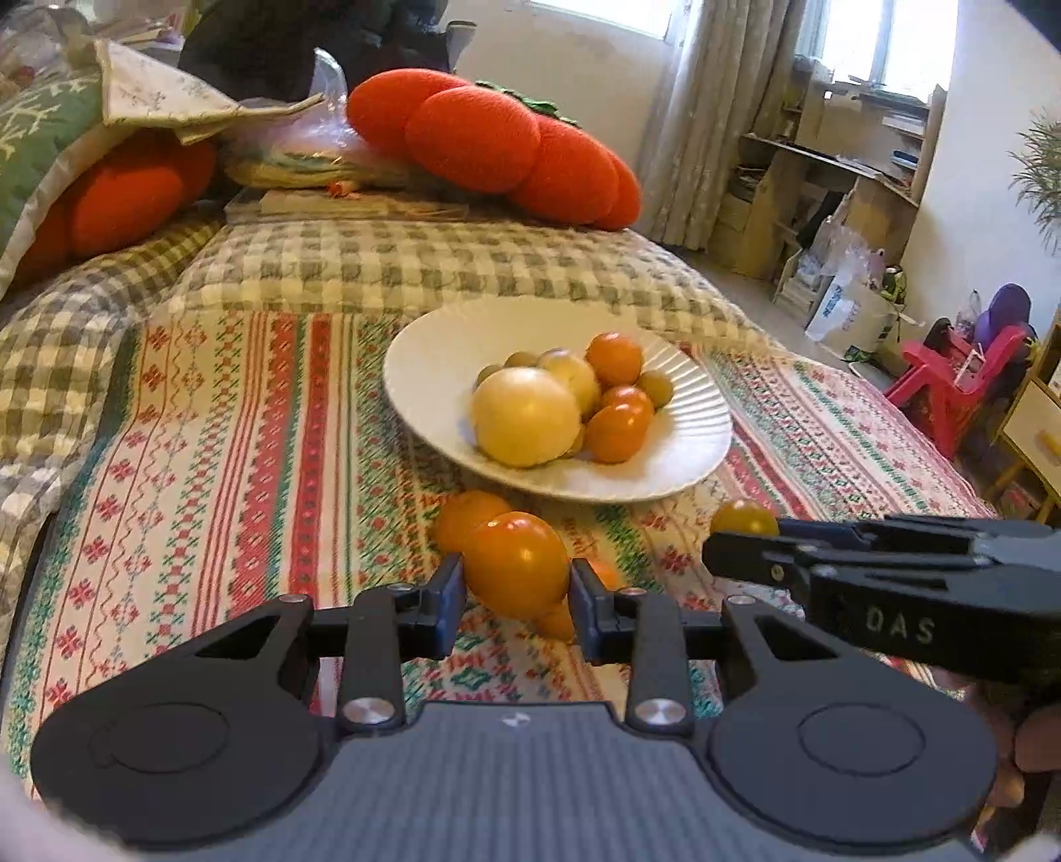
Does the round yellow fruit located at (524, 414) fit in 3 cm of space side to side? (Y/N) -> N
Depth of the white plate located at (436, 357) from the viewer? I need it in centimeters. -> 31.3 cm, roughly.
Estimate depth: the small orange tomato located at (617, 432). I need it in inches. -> Roughly 10.4 in.
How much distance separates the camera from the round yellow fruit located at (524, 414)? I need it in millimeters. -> 232 mm, roughly.
